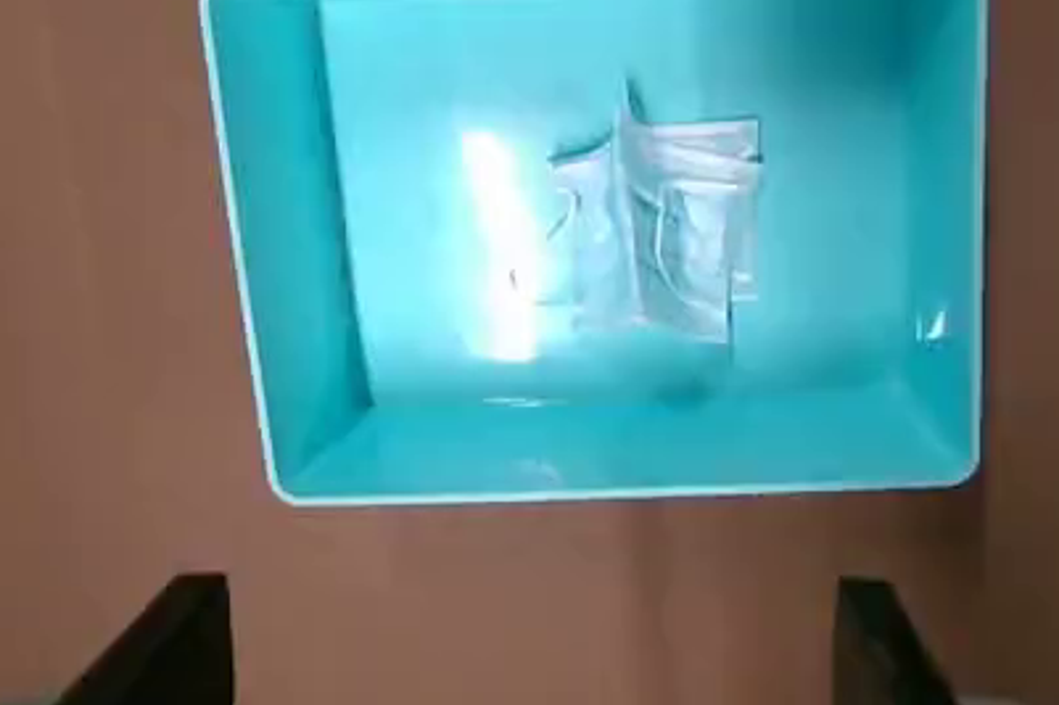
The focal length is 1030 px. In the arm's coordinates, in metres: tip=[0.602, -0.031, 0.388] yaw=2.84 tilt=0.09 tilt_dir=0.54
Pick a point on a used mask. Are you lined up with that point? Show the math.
Used mask: at (661, 233)
Spot straight below the gripper: (633, 217)
Gap right in the image ≈ 0.015 m
Gap up in the image ≈ -0.008 m
Image right, in the arm's axes = (cos(yaw), sin(yaw)) = (cos(2.84), sin(2.84)) = (-0.955, 0.297)
Image up, in the arm's axes = (-sin(yaw), cos(yaw)) = (-0.297, -0.955)
Move = gap right × image right + gap up × image up = 0.015 × (-0.955, 0.297) + (-0.008) × (-0.297, -0.955) = (-0.012, 0.012) m
Goal = tip + move = (0.602, -0.031) + (-0.012, 0.012) = (0.590, -0.019) m
Distance to move = √((-0.012)² + 0.012²) = 0.017 m
Lined up (within 0.02 m)? 0.017 < 0.02, so yes
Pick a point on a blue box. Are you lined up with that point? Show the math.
Blue box: at (283, 233)
Spot straight below the gripper: (633, 217)
Gap right in the image ≈ -0.164 m
Gap up in the image ≈ 0.002 m
Image right, in the arm's axes = (cos(yaw), sin(yaw)) = (cos(2.84), sin(2.84)) = (-0.955, 0.297)
Image up, in the arm's axes = (-sin(yaw), cos(yaw)) = (-0.297, -0.955)
Move = gap right × image right + gap up × image up = -0.164 × (-0.955, 0.297) + 0.002 × (-0.297, -0.955) = (0.156, -0.051) m
Goal = tip + move = (0.602, -0.031) + (0.156, -0.051) = (0.758, -0.082) m
Distance to move = √(0.156² + (-0.051)²) = 0.164 m
Lined up (within 0.02 m)? 0.164 ≥ 0.02, so no
